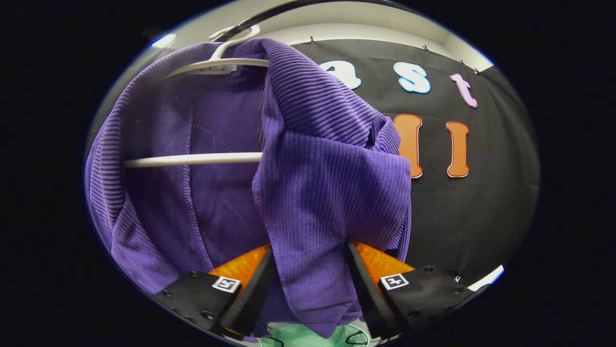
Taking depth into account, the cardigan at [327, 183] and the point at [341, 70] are 0.833 m apart.
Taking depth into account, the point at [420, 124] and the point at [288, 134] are 0.704 m apart.
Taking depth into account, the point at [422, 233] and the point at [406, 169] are 0.761 m apart.
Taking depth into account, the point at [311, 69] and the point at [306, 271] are 0.184 m apart.
